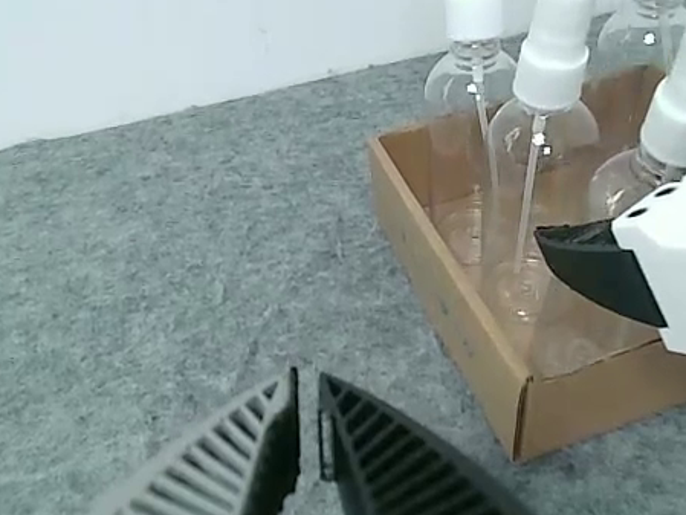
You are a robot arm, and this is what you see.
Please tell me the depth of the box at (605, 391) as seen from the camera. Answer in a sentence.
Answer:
It's roughly 22.2 cm from the lens.
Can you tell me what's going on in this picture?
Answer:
An open cardboard box holding several clear bottles with white tops sits on a speckled grey surface, with a pale wall behind it. Dark ribbed gripper fingers show at the bottom, and a black and white object reaches in from the right. The left side of the surface is empty.
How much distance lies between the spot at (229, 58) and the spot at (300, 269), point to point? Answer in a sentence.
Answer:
I'd say 19.9 cm.
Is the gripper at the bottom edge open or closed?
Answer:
It looks nearly closed, with only a narrow gap between its fingertips.
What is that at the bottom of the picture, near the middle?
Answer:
Those are the dark, ribbed fingers of a gripper.
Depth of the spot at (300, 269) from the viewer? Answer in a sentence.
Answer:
It's 31.7 cm away.
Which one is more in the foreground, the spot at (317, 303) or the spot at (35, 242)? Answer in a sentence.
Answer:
It's the spot at (317, 303).
